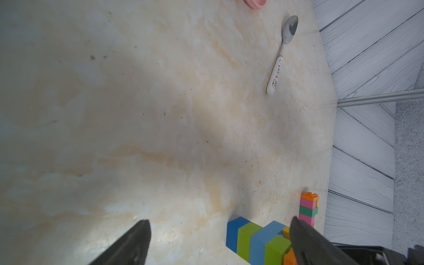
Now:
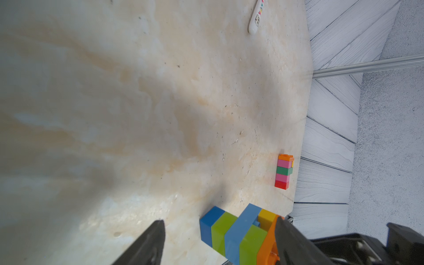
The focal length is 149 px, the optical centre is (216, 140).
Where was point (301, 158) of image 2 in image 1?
[329, 191]
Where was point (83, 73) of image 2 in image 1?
[145, 168]
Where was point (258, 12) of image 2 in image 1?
[275, 77]
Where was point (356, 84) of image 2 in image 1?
[389, 113]
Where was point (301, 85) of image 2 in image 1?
[324, 118]
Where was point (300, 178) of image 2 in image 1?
[328, 214]
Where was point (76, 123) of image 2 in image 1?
[138, 204]
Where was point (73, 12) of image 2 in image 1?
[144, 131]
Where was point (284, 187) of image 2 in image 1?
hidden
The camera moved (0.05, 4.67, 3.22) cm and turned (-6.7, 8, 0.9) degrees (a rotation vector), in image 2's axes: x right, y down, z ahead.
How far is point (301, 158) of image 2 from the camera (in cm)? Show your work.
Match in image 1: (329, 191)
Lens distortion: small
Without the rotation = (329, 191) rotated by (6.7, -8, -0.9) degrees = (297, 167)
Disparity in y = 167 - 158 = 9 px, too small to triangulate
Estimated depth ~ 76.4 cm
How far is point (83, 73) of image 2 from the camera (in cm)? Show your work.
Match in image 1: (145, 168)
Lens distortion: small, but non-square pixels can throw off triangulation
Estimated depth ~ 8.8 cm
